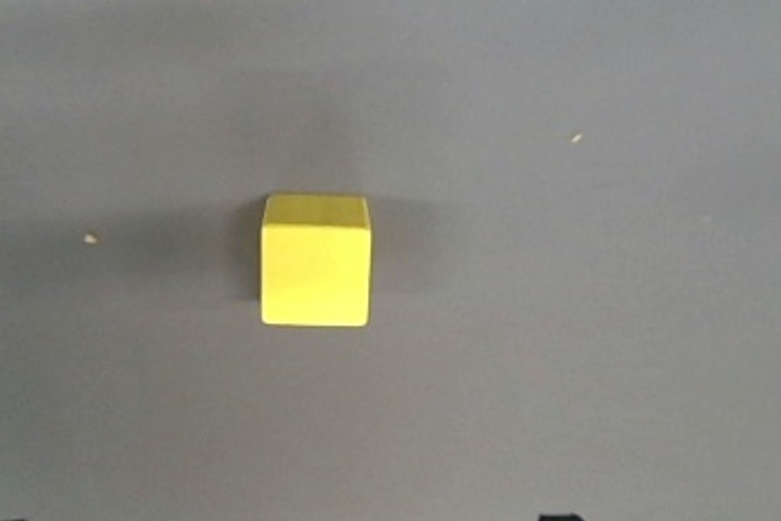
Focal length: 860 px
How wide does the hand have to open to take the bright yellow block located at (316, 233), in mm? Best guess: 48 mm.
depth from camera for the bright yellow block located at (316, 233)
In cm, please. 38.2 cm or so.
